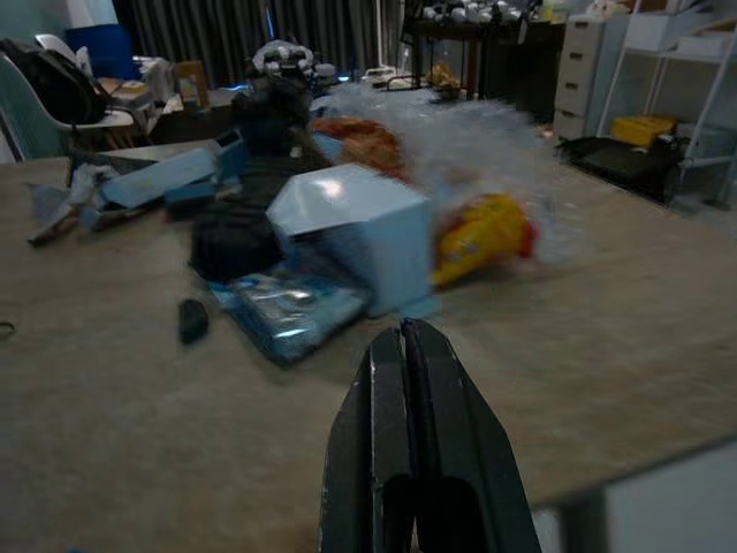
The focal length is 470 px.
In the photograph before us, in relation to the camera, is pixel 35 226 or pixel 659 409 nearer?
pixel 659 409

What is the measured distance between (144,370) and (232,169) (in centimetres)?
30.9

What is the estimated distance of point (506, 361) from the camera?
0.25 metres

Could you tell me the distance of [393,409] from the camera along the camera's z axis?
0.08m

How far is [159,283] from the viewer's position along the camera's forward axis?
1.097 ft

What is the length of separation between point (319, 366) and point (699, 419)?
179 millimetres

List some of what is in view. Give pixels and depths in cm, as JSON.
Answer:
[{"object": "white box", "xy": [357, 225], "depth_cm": 25.1}]

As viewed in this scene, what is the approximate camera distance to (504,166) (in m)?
0.31

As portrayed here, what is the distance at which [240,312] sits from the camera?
0.29m

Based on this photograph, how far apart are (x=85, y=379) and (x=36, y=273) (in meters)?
0.16

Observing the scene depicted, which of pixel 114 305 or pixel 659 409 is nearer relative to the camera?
pixel 659 409

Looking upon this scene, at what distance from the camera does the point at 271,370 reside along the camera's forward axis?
9.86 inches

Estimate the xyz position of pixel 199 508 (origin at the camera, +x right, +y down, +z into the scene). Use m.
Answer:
(-0.066, 0.094, 0.184)

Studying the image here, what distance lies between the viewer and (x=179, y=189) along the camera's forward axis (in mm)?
435

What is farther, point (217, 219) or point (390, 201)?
point (217, 219)

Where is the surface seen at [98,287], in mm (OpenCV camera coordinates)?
(-192, 13, 335)

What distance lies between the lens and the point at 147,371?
0.836ft

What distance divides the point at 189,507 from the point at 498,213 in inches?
8.92
